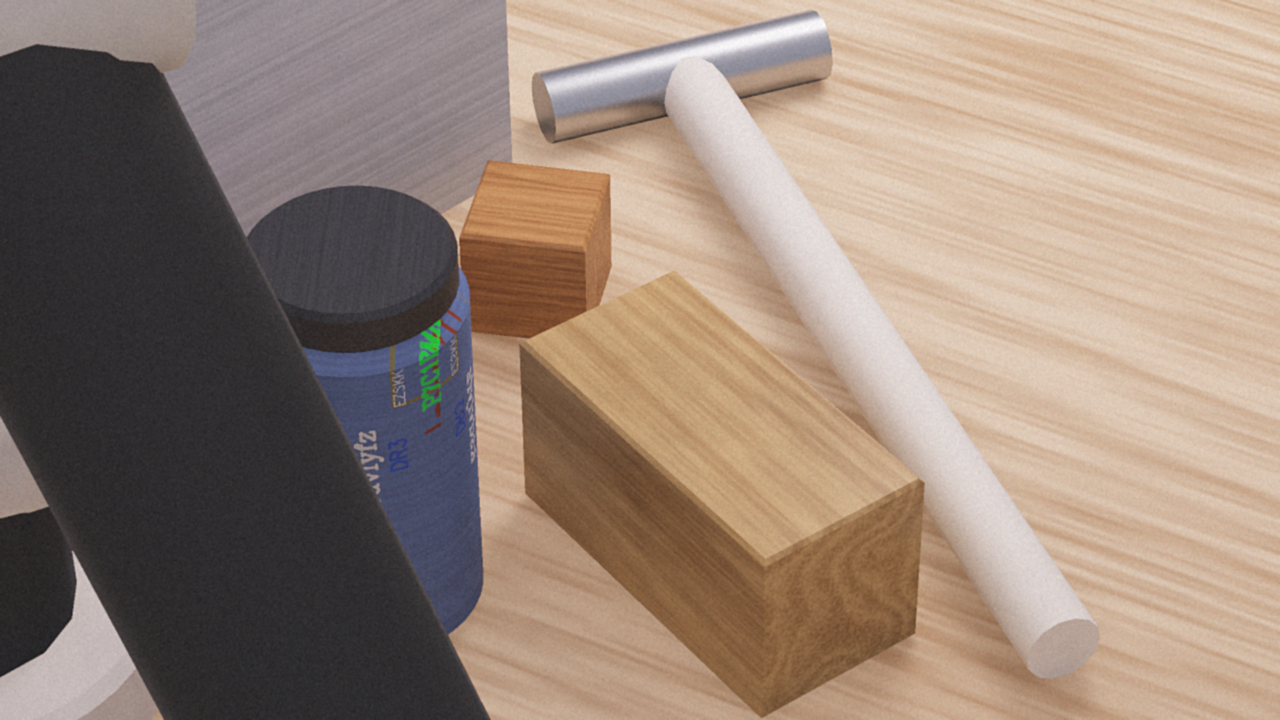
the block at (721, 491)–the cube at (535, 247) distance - 16.2 cm.
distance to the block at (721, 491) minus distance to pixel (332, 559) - 22.6 cm.
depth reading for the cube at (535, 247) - 118.6 cm.
